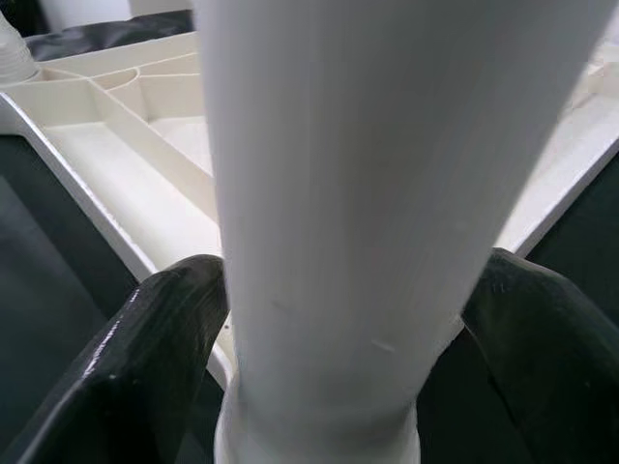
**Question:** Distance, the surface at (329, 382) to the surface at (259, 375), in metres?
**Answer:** 0.014m

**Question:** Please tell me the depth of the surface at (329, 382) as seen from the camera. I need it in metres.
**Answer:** 0.063m

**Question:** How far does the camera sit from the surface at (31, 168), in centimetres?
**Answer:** 22.4cm

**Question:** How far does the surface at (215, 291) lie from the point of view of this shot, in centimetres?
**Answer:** 7.9cm

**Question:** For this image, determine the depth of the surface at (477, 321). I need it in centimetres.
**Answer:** 7.8cm

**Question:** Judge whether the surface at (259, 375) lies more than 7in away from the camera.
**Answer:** no

